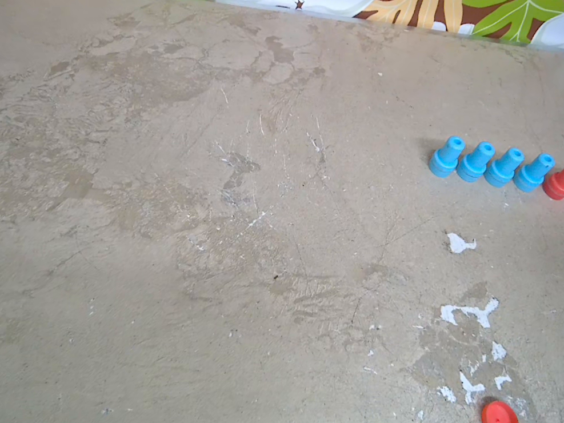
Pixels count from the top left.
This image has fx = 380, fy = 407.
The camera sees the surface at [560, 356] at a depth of 31.7 centimeters.
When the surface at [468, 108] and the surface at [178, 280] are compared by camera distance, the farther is the surface at [468, 108].
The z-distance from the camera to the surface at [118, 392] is 25.7 centimeters.
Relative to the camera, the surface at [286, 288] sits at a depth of 31.3 centimeters.
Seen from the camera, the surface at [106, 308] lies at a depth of 28.5 centimeters.
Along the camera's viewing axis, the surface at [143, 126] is 38.0 centimeters out.
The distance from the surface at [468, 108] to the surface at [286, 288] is 33.3 centimeters.
